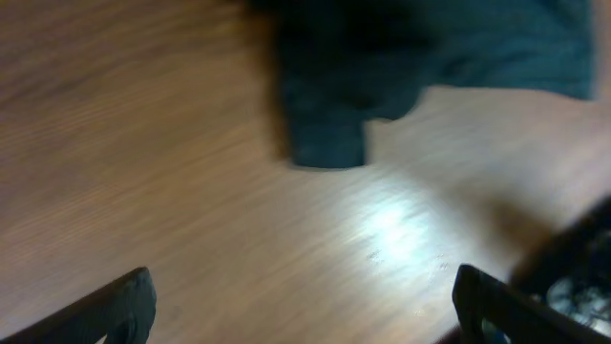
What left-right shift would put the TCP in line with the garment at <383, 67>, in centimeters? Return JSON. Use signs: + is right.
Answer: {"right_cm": 5.9}
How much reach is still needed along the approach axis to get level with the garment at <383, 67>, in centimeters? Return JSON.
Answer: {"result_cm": 17.7}
